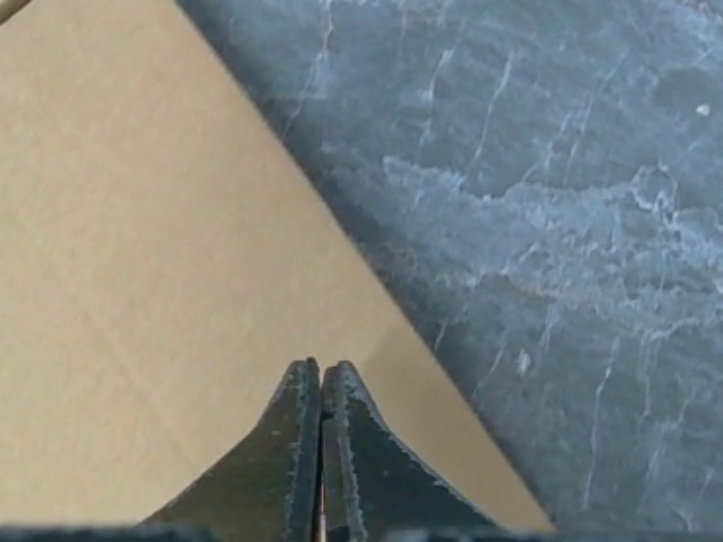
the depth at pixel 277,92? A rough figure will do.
Estimated at 21 centimetres.
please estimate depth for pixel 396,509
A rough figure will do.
Looks like 8 centimetres.
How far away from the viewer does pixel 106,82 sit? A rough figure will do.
I'd say 18 centimetres.
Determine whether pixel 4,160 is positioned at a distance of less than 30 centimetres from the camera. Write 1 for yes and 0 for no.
1
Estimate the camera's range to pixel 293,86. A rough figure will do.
I'd say 21 centimetres.
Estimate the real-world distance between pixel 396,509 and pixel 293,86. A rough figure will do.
Looks like 14 centimetres.
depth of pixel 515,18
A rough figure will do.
I'd say 21 centimetres.
